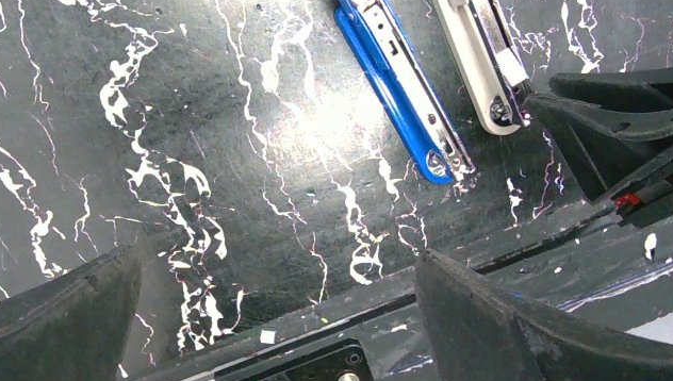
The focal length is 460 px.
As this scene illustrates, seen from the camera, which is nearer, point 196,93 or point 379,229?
point 196,93

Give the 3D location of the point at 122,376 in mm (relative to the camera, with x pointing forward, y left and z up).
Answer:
(357, 176, -153)

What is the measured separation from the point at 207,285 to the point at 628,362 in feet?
1.060

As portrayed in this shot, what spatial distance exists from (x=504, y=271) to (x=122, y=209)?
12.69 inches

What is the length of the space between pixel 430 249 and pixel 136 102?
25.4 cm

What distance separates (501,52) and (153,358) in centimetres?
34.7

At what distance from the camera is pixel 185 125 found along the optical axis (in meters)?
0.309

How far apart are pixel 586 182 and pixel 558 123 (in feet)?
0.131

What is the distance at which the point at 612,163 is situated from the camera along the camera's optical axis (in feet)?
0.896

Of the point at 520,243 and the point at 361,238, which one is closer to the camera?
the point at 361,238

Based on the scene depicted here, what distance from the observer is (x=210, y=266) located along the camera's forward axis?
346 millimetres

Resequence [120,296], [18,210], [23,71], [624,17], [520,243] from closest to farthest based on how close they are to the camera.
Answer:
[120,296]
[23,71]
[18,210]
[624,17]
[520,243]

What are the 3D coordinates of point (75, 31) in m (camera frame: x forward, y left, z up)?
(0.274, 0.165, 0.101)

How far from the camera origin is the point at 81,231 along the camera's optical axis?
0.313 metres

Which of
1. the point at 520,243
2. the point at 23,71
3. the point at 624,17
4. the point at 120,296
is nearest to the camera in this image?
the point at 120,296

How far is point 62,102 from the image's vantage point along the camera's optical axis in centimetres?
28.4

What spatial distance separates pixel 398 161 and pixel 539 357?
0.920 ft

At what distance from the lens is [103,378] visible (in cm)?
11.3

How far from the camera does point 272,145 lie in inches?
12.96

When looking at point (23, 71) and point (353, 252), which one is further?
point (353, 252)

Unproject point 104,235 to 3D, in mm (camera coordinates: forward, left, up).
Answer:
(318, 169, -33)

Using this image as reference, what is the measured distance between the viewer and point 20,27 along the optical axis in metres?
0.265

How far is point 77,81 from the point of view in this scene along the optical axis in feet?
0.928
